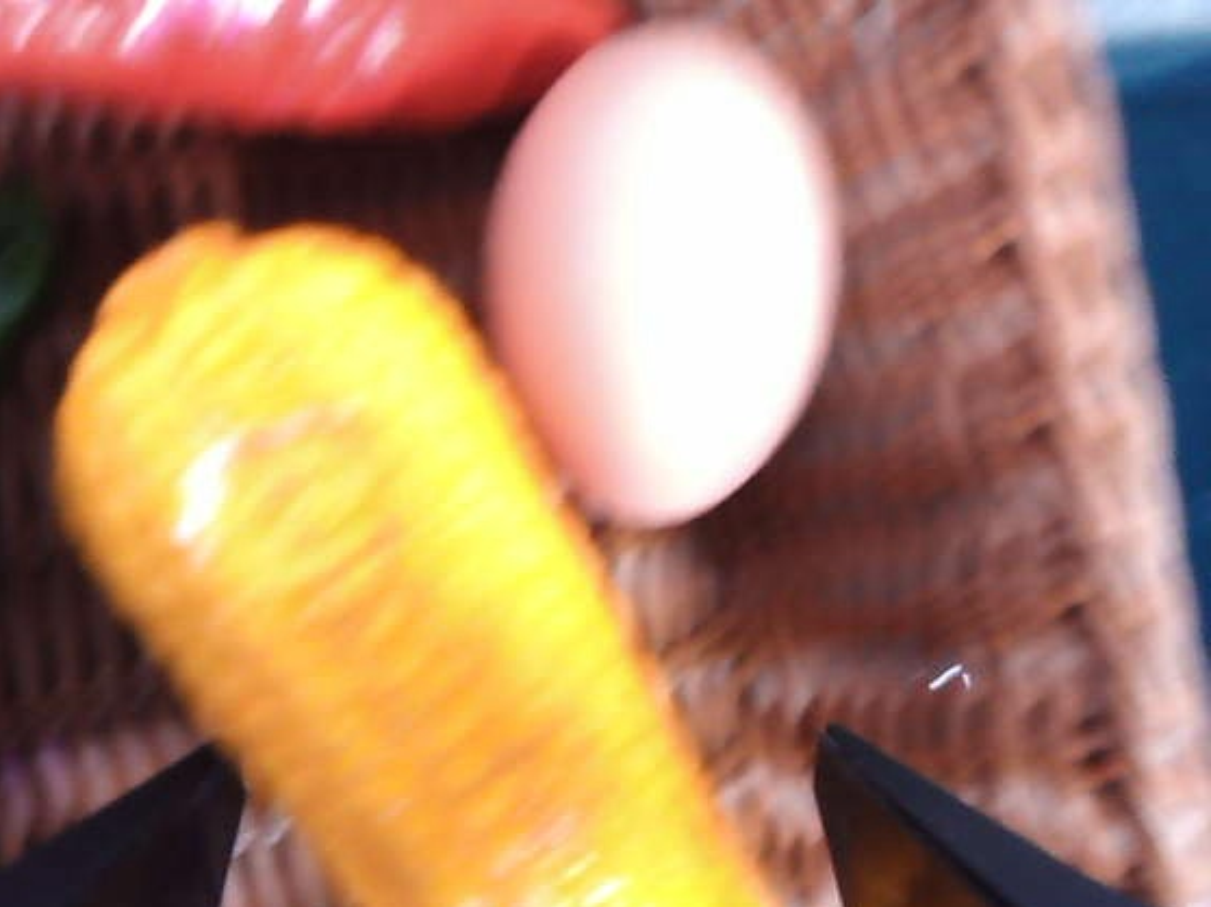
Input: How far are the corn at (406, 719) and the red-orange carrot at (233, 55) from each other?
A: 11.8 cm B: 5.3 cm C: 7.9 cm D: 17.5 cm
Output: C
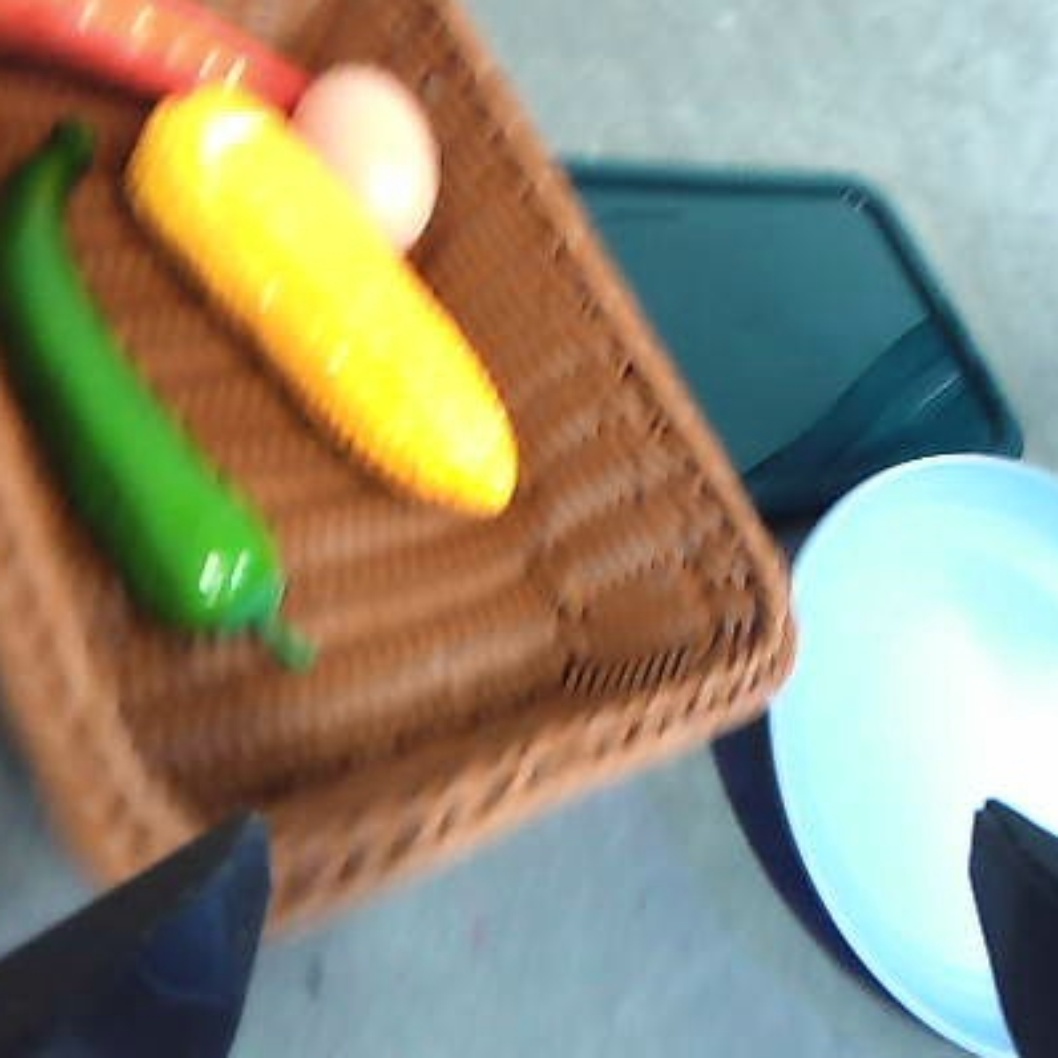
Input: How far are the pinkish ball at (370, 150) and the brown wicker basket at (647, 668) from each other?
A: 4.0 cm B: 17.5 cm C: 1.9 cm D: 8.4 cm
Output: B
